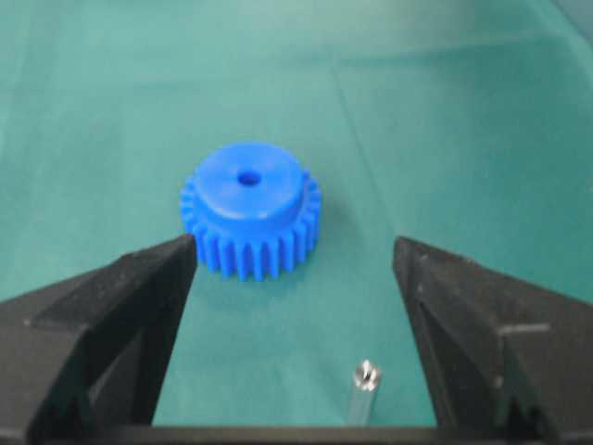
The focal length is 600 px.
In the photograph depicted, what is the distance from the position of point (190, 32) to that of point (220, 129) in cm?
12.6

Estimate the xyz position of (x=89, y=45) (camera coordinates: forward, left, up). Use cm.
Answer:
(48.7, 16.5, 15.0)

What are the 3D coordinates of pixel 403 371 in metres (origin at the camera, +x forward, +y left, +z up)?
(0.304, -0.056, -0.071)

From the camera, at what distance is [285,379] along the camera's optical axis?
11.82 inches

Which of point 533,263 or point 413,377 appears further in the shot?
point 533,263

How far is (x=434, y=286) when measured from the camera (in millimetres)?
123

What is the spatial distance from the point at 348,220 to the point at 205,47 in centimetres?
21.2

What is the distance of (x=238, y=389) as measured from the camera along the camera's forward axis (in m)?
0.297

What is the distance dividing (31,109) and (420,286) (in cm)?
38.4

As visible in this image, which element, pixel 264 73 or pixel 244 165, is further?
pixel 264 73

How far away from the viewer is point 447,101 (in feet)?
1.465

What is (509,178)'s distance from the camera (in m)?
0.394

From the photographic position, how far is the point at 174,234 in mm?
361

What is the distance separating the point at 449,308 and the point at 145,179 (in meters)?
0.307

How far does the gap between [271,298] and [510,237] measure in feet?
0.487

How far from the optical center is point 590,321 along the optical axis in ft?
0.318

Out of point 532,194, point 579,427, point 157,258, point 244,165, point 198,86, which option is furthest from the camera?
point 198,86

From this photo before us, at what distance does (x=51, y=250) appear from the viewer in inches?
13.82

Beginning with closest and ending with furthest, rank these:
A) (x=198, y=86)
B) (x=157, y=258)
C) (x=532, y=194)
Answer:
(x=157, y=258), (x=532, y=194), (x=198, y=86)

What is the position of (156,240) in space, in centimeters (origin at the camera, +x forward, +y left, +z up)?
(35.7, 8.1, -0.5)

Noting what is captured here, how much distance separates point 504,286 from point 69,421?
0.079 meters

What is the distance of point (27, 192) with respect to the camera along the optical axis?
38.1 centimetres
